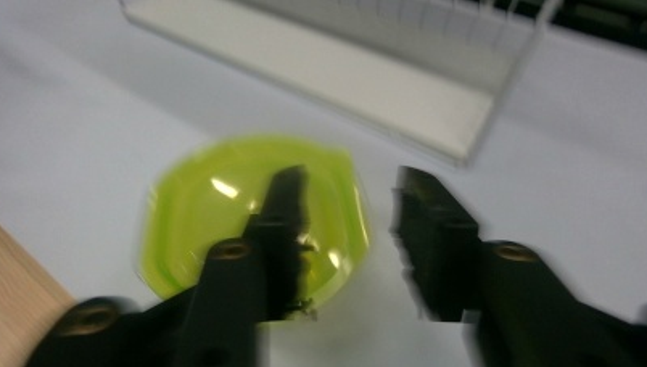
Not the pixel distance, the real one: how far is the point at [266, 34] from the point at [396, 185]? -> 21.6 cm
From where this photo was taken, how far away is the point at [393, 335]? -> 19.2 cm
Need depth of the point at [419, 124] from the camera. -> 27.8 cm
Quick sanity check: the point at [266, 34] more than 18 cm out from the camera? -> yes
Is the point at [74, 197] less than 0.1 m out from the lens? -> no
